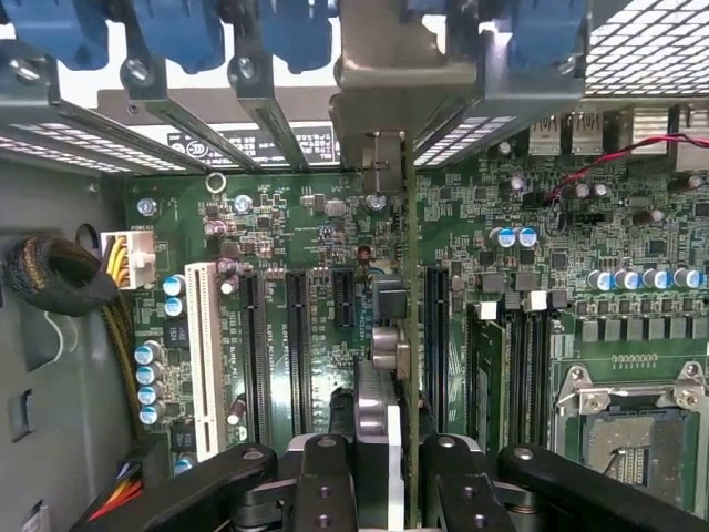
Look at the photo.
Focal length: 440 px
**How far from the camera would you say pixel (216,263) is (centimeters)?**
18.4 cm

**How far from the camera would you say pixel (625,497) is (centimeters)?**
8.4 cm

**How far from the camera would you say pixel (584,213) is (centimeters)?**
19.5 cm

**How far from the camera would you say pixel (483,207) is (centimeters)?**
19.5 cm

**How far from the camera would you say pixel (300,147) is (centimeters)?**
14.4 cm

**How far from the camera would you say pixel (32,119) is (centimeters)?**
9.1 cm

